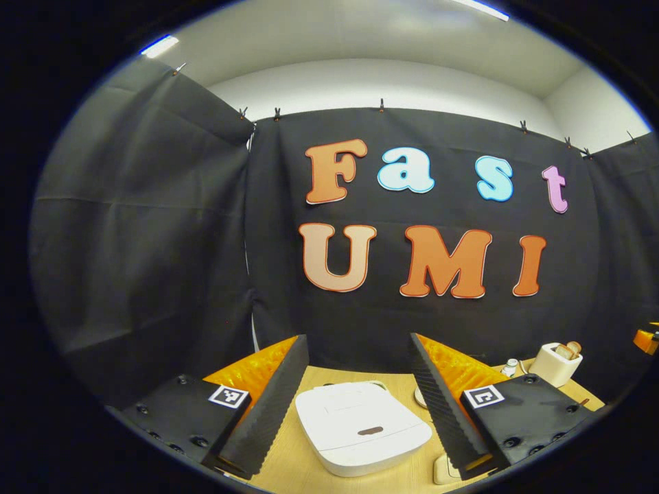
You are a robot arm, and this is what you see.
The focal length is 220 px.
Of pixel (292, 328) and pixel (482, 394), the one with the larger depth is pixel (292, 328).
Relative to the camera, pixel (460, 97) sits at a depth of 78.3 centimeters.
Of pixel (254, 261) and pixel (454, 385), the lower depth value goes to pixel (454, 385).
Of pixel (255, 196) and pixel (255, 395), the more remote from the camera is pixel (255, 196).
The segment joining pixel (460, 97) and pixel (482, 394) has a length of 142.0 centimeters.
